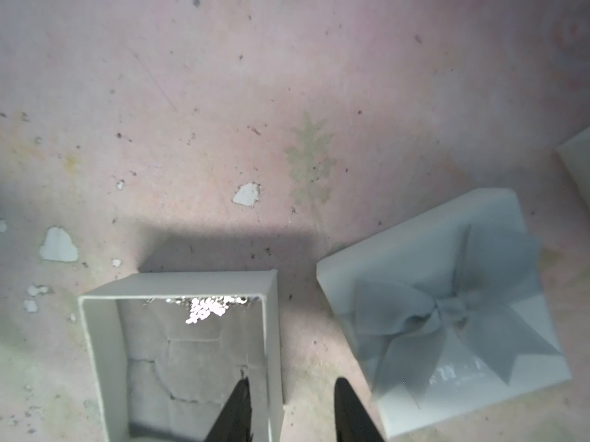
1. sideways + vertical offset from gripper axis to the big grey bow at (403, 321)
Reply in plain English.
It's 4.2cm right and 2.1cm up in the gripper's frame.
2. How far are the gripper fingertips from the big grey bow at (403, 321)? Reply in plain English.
About 4.8cm from the big grey bow at (403, 321).
